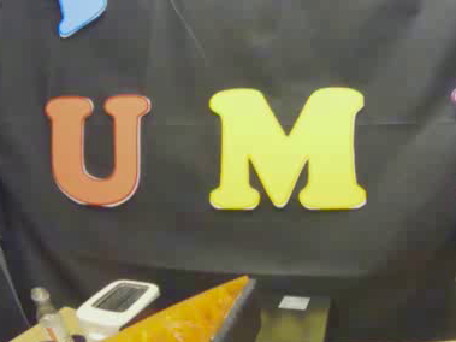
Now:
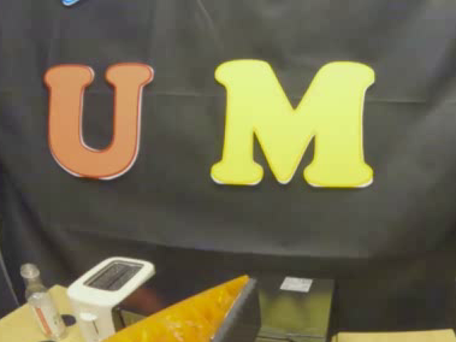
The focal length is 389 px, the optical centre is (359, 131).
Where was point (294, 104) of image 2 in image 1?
[286, 130]
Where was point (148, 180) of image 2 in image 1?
[150, 206]
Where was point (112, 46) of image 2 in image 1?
[109, 77]
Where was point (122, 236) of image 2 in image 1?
[127, 261]
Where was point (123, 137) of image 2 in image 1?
[124, 166]
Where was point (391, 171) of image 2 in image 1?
[383, 191]
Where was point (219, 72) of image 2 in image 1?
[213, 101]
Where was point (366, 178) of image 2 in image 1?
[359, 199]
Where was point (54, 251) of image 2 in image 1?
[63, 275]
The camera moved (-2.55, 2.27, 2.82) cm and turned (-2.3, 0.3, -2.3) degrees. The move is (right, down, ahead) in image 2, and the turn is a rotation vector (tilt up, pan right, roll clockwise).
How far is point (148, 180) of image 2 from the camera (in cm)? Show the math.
Match in image 1: (150, 206)
Lens distortion: too large to triangulate
Depth ≈ 77.0 cm
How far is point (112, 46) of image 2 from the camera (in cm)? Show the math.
Match in image 1: (109, 77)
Lens distortion: too large to triangulate
Depth ≈ 76.7 cm
